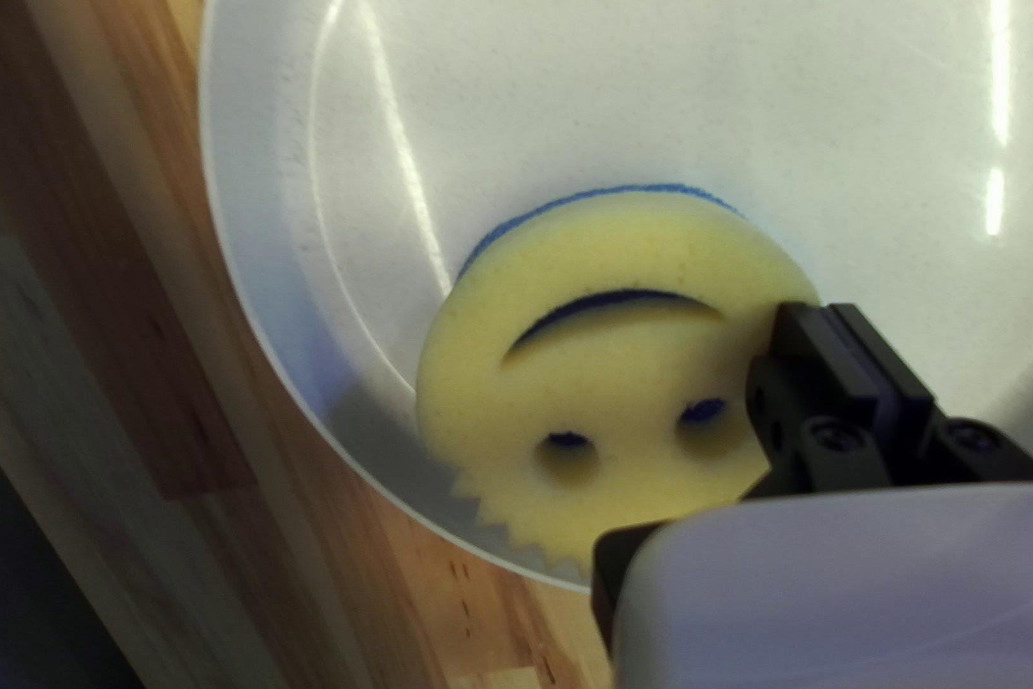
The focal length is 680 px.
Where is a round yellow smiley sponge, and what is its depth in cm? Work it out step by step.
Pixel: (620, 358)
Edge pixels: (510, 534), (720, 205)
Size in the image = sqrt((720 - 510)**2 + (534 - 205)**2) = 390 px
Actual size ~ 9.9 cm
Distance from the camera = focal length * actual size / size in the image = 680 * 9.9 / 390 = 17.3 cm
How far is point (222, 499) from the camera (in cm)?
22.9
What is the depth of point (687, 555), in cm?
7.4
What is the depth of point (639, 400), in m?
0.164
